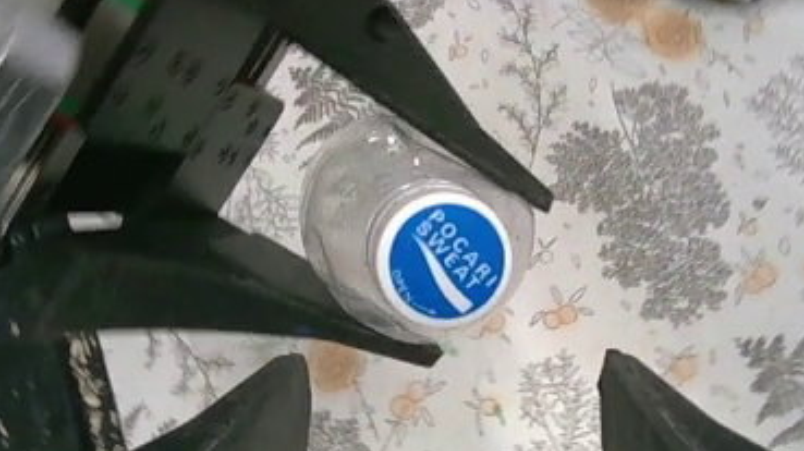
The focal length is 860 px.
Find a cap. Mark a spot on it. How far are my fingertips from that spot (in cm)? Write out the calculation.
Where the fingertips would meet: pixel (454, 372), depth ~ 14.9 cm
Cap: pixel (445, 258), depth ~ 17.9 cm
Ahead = object depth - fingertip depth = 17.9 - 14.9 = 3.0 cm
Right of the fingertips ~ -0.2 cm
Down from the fingertips ~ -2.0 cm
Total distance = sqrt(ahead**2 + right**2 + down**2) = sqrt(3.0**2 + (-0.2)**2 + (-2.0)**2) = 3.6 cm
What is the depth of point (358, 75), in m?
0.190
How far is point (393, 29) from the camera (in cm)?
19.1
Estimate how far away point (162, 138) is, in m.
0.192
